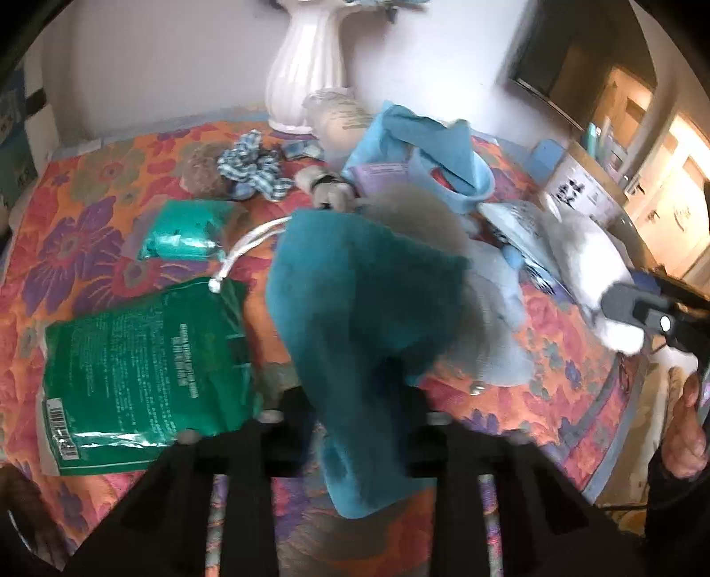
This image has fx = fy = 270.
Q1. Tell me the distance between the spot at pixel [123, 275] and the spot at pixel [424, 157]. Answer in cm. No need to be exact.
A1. ~22 centimetres.

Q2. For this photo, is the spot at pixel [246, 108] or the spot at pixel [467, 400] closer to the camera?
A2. The spot at pixel [467, 400].

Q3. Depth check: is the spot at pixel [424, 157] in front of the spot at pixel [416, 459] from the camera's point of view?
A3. No.

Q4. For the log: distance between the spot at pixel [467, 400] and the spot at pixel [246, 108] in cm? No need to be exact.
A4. ~41 centimetres.

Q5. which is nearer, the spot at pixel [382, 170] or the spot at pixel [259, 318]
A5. The spot at pixel [259, 318].

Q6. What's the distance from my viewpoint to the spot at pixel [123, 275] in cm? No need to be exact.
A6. ~13 centimetres.

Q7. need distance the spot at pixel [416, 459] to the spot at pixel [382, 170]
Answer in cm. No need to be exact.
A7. ~18 centimetres.

